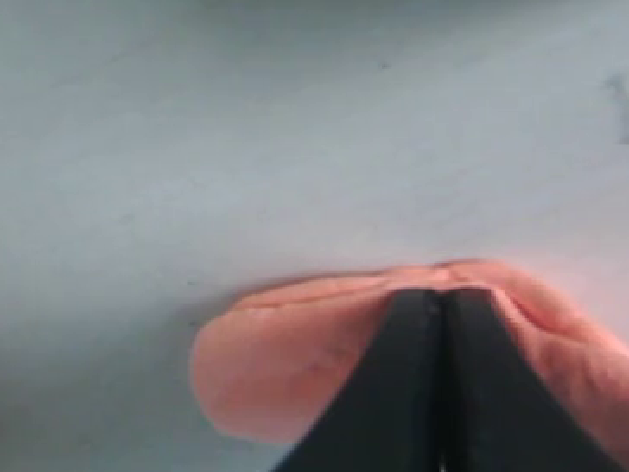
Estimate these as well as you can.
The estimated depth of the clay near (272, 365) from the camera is 11.1cm.
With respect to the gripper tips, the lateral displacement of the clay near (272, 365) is 2.3cm to the left.
